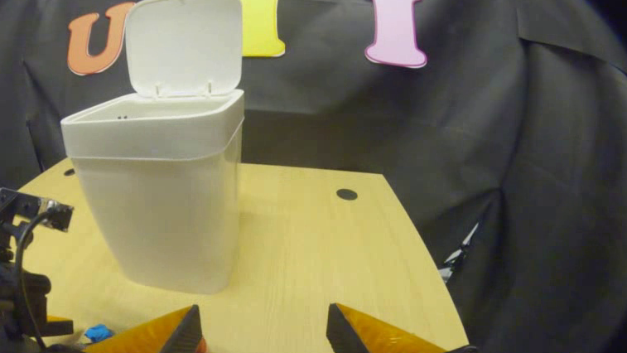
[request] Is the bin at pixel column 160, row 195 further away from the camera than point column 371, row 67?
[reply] No
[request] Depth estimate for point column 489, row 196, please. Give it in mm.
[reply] 768 millimetres
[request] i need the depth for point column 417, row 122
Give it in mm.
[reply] 706 millimetres
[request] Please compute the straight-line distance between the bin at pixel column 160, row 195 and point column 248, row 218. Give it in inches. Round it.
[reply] 12 inches
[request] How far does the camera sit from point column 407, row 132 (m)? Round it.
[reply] 0.73 metres
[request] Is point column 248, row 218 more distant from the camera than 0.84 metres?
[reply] No
